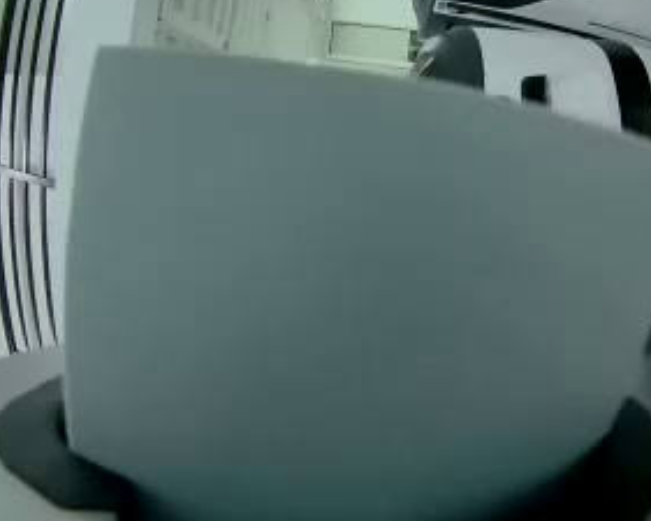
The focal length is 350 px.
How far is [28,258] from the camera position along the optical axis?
2.189m

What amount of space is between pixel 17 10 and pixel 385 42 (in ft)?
19.190

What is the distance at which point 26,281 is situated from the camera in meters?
2.250

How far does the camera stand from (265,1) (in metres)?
3.014

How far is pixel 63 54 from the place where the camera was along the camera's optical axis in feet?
5.408

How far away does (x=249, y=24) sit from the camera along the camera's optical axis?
285.2 centimetres

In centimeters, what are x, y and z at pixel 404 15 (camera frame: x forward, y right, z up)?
(514.2, 148.8, 428.4)

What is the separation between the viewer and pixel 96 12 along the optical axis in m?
1.384

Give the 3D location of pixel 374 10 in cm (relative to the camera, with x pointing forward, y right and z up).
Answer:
(512.4, 93.1, 436.6)

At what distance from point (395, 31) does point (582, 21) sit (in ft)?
19.705

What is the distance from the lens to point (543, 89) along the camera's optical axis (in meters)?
0.553

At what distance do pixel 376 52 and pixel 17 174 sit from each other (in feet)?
19.660

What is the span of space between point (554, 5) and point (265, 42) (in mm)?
3460

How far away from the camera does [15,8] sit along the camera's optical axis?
1538 mm

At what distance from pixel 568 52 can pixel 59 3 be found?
108.15 inches

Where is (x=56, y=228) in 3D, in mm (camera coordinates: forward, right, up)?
(2044, -1821, 123)

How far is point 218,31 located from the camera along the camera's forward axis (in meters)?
2.364
